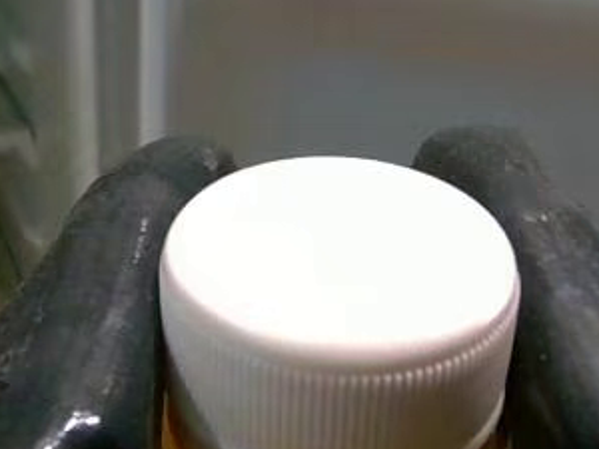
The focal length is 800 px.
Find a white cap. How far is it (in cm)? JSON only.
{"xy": [340, 292], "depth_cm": 6.1}
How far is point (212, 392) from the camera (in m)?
0.061
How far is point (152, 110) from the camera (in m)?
0.234
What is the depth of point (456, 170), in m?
0.085
